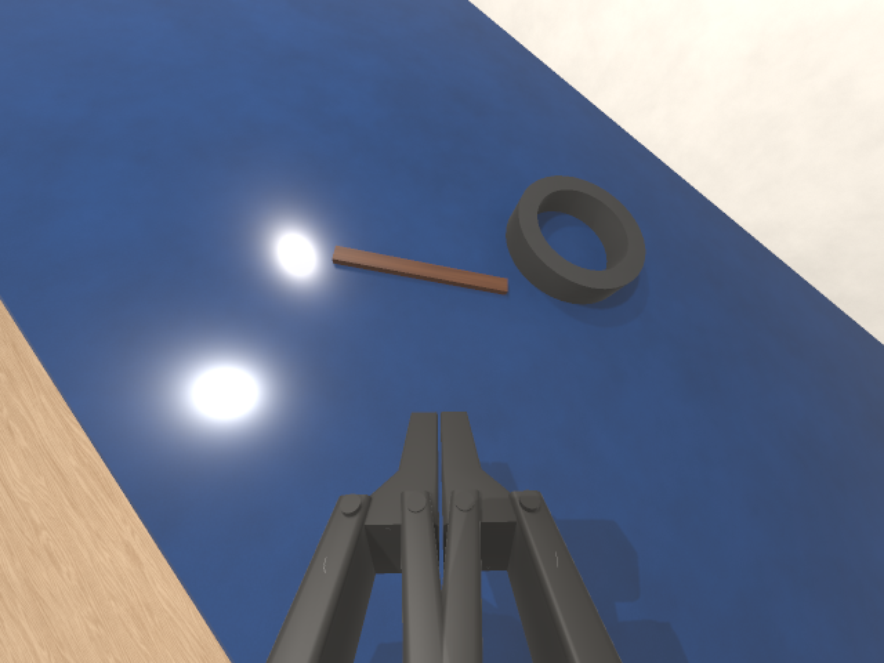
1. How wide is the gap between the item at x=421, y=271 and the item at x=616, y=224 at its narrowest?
~0.017 m.
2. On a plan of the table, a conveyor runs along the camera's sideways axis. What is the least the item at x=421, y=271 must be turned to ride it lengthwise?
~5°.
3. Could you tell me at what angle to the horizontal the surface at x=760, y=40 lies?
~90°.
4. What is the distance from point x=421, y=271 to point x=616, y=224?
~0.166 m.
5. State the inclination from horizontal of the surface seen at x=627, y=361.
~0°.
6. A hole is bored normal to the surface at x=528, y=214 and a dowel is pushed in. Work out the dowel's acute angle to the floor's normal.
~0°.
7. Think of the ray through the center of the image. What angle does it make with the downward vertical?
~25°.
